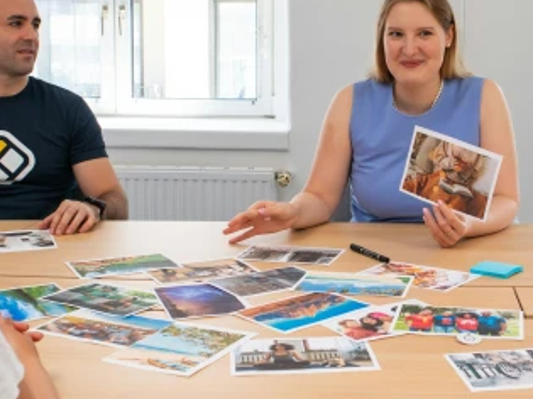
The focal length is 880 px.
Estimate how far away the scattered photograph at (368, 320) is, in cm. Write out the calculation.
Endpoints: (327, 327), (397, 312)
Real size: about 11.9 cm
Size in pixels = sqrt((397 - 327)^2 + (327 - 312)^2) = 72 px
Distance from the camera = focal length * real size / size in pixels = 880 * 11.9 / 72 = 145.4 cm
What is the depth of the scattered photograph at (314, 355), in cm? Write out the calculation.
Endpoints: (230, 357), (373, 353)
Real size: about 21.7 cm
Size in pixels = sqrt((373 - 230)^2 + (357 - 353)^2) = 143 px
Distance from the camera = focal length * real size / size in pixels = 880 * 21.7 / 143 = 133.5 cm
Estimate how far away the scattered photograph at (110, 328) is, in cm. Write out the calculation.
Endpoints: (35, 327), (171, 323)
Real size: about 22.7 cm
Size in pixels = sqrt((171 - 35)^2 + (327 - 323)^2) = 136 px
Distance from the camera = focal length * real size / size in pixels = 880 * 22.7 / 136 = 146.9 cm
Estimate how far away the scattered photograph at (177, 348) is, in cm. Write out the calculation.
Endpoints: (106, 360), (247, 334)
Real size: about 22.2 cm
Size in pixels = sqrt((247 - 106)^2 + (360 - 334)^2) = 143 px
Distance from the camera = focal length * real size / size in pixels = 880 * 22.2 / 143 = 136.6 cm
